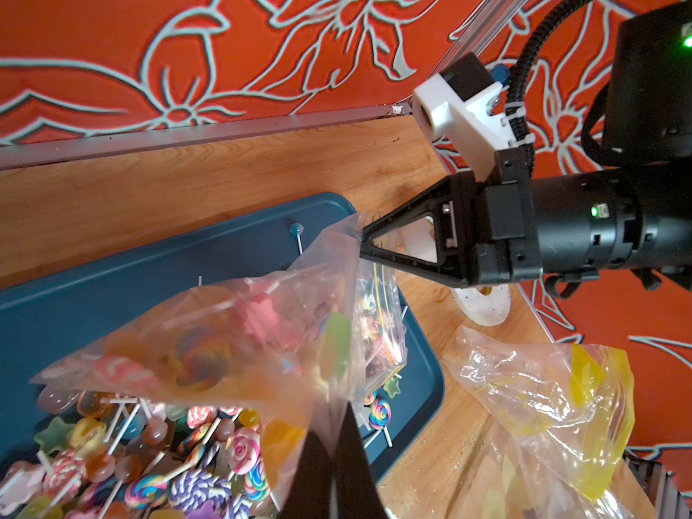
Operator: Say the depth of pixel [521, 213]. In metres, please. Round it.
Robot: 0.17
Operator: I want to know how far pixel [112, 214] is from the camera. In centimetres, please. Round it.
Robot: 25
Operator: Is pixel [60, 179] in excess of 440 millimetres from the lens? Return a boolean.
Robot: false
